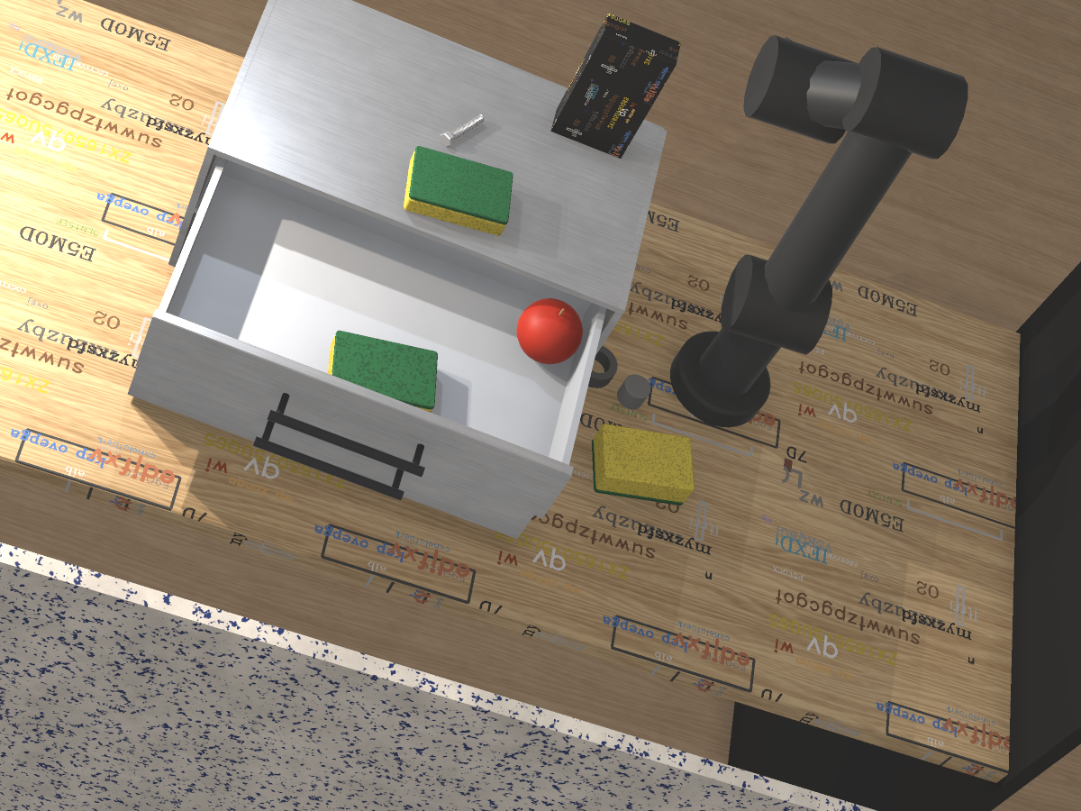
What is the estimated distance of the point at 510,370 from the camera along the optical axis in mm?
2409

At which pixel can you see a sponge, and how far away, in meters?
(458, 191), 2.349 meters

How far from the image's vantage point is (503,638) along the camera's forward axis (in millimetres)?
3436

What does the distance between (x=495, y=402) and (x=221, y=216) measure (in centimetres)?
36.5

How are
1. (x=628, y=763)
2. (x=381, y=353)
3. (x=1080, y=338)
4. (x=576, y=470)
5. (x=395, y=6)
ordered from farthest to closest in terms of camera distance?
1. (x=395, y=6)
2. (x=1080, y=338)
3. (x=576, y=470)
4. (x=381, y=353)
5. (x=628, y=763)

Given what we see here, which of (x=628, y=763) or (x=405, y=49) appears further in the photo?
(x=405, y=49)

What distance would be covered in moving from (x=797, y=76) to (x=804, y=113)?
41 millimetres

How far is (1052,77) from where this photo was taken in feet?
15.139

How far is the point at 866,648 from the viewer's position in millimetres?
2519

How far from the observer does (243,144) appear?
2.319 metres

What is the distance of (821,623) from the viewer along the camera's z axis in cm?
251.6

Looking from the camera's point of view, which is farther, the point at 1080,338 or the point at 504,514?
the point at 1080,338

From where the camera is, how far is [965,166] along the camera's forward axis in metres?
4.376

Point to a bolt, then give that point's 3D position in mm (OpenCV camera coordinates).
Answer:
[460, 131], at (-89, -306, 2417)

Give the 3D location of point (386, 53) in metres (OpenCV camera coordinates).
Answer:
(-0.174, -0.399, 2.457)

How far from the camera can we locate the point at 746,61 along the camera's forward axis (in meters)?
4.322

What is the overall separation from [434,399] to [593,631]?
1.051 feet

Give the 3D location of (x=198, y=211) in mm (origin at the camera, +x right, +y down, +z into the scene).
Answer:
(-361, -205, 2288)

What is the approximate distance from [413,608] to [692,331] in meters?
0.919
